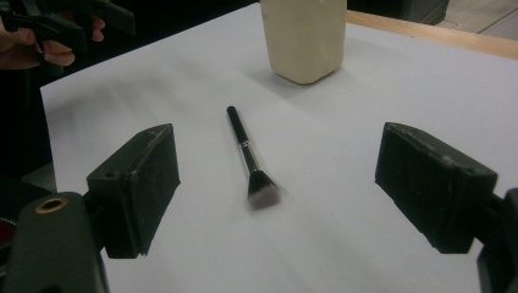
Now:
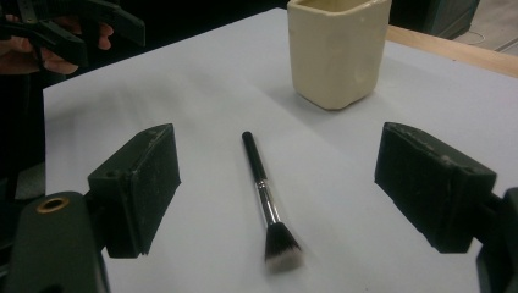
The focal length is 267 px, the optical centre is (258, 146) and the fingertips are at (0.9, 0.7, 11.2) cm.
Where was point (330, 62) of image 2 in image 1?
[298, 40]
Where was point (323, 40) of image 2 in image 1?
[290, 22]
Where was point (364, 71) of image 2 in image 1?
[330, 48]
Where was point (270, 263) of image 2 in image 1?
[252, 198]
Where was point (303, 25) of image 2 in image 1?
[274, 9]
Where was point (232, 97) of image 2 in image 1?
[217, 80]
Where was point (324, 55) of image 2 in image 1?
[293, 34]
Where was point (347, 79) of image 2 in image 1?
[315, 56]
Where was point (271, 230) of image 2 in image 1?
[252, 175]
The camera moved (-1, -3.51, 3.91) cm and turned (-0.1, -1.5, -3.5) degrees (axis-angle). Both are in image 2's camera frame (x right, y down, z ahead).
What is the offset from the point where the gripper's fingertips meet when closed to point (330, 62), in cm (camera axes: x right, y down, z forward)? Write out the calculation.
In image 1: (298, 40)
Lens distortion: small
With the camera's turn undone = (298, 40) rotated by (0.1, 1.5, 3.5) degrees = (312, 42)
Disparity in y = 42 − 62 = -20 px
Pixels from centre = 42 − 146 = -104 px
Depth = (focal length × move down − pixels from centre × move ahead) ÷ disparity = (267 × (-3.51) − (-104) × 3.91) ÷ (-20) = (-937.17 − (-406.64)) ÷ (-20) = -530.53 ÷ (-20) = 26.5 cm
Right of the camera = (x − centre x) × depth ÷ focal length = (330 − 258) × 26.5 ÷ 267 = 7.1 cm
Down from the camera = (y − centre y) × depth ÷ focal length = (62 − 146) × 26.5 ÷ 267 = -8.3 cm
From the fingertips = (right, down, depth) − fingertips = (7.1, -8.3, 26.5) − (0.9, 0.7, 11.2) = (6.2, -9.0, 15.3) cm
Between the fingers? no
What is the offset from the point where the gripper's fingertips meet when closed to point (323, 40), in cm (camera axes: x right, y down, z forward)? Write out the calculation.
In image 1: (290, 22)
Lens distortion: small
With the camera's turn undone = (290, 22) rotated by (0.1, 1.5, 3.5) degrees = (305, 23)
Disparity in x = 305 − 323 = -18 px
Pixels from centre = 305 − 258 = 47 px
Depth = (focal length × move right − pixels from centre × move ahead) ÷ disparity = (267 × (-1) − 47 × 3.91) ÷ (-18) = (-267 − 183.77) ÷ (-18) = -450.77 ÷ (-18) = 25.0 cm
Right of the camera = (x − centre x) × depth ÷ focal length = (323 − 258) × 25.0 ÷ 267 = 6.1 cm
Down from the camera = (y − centre y) × depth ÷ focal length = (40 − 146) × 25.0 ÷ 267 = -9.9 cm
From the fingertips = (right, down, depth) − fingertips = (6.1, -9.9, 25.0) − (0.9, 0.7, 11.2) = (5.2, -10.6, 13.8) cm
Between the fingers? no
